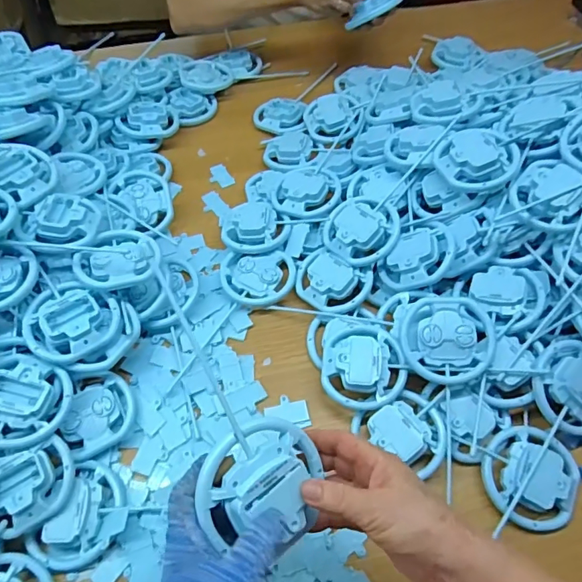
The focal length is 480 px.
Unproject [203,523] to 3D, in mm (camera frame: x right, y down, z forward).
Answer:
(-61, 161, 334)

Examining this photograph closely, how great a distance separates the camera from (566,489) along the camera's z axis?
52.3 centimetres

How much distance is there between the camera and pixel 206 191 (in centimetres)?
80.8

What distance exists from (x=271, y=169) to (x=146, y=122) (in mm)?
231

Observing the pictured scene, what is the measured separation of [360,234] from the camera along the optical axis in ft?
2.109

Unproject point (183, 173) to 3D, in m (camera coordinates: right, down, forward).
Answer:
(-0.187, -0.204, 0.830)

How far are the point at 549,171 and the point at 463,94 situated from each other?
0.189m

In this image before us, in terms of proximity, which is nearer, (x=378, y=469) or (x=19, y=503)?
(x=378, y=469)

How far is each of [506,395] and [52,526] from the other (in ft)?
1.738

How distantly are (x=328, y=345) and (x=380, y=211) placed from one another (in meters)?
0.201

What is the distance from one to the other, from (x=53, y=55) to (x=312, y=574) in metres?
0.879

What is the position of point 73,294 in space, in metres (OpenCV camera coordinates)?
(-0.260, 0.004, 0.571)

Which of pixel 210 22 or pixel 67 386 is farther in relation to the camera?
pixel 210 22

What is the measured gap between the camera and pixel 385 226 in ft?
2.122

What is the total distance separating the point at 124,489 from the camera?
536mm

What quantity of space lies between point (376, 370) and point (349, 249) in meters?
0.172

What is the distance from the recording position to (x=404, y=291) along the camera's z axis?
2.083ft

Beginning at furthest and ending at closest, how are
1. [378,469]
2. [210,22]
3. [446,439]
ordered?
[210,22] → [446,439] → [378,469]

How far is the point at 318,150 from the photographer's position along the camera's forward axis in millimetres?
830

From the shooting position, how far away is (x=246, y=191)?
0.792 m

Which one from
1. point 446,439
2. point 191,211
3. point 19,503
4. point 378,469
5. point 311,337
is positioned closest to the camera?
point 378,469

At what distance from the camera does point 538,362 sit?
0.567 metres

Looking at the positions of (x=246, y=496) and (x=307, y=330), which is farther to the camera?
(x=307, y=330)
